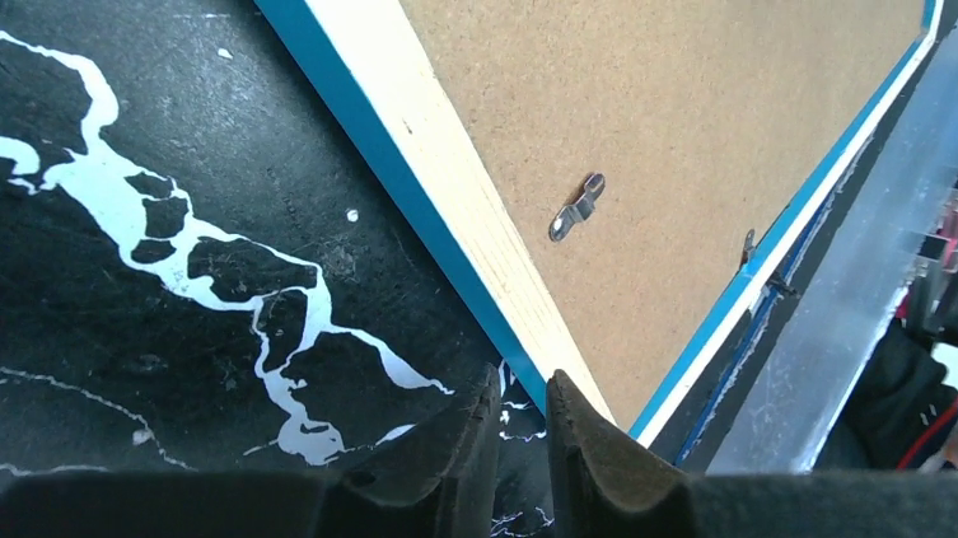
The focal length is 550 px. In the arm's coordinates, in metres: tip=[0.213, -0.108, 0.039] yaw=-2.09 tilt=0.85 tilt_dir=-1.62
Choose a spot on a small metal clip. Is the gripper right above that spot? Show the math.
Small metal clip: at (574, 213)
Spot straight below the gripper: (463, 341)
Gap right in the image ~ 0.032 m
Gap up in the image ~ 0.035 m
Image right, in the arm's axes = (cos(yaw), sin(yaw)) = (cos(-2.09), sin(-2.09)) = (-0.496, -0.868)
Image up, in the arm's axes = (-sin(yaw), cos(yaw)) = (0.868, -0.496)
Move = gap right * image right + gap up * image up = 0.032 * (-0.496, -0.868) + 0.035 * (0.868, -0.496) = (0.015, -0.045) m
Target = tip + move = (0.213, -0.108) + (0.015, -0.045) = (0.228, -0.153) m
Length of the move = sqrt(0.015**2 + (-0.045)**2) = 0.047 m
Lined up (within 0.02 m)? 0.047 >= 0.02, so no
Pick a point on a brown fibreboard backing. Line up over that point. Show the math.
Brown fibreboard backing: at (695, 98)
Spot straight below the gripper: (463, 341)
Gap right in the image ~ 0.093 m
Gap up in the image ~ 0.060 m
Image right, in the arm's axes = (cos(yaw), sin(yaw)) = (cos(-2.09), sin(-2.09)) = (-0.496, -0.868)
Image up, in the arm's axes = (-sin(yaw), cos(yaw)) = (0.868, -0.496)
Move = gap right * image right + gap up * image up = 0.093 * (-0.496, -0.868) + 0.060 * (0.868, -0.496) = (0.006, -0.110) m
Target = tip + move = (0.213, -0.108) + (0.006, -0.110) = (0.219, -0.218) m
Length of the move = sqrt(0.006**2 + (-0.110)**2) = 0.110 m
Lined up to begin with (within 0.02 m)? 0.110 >= 0.02, so no
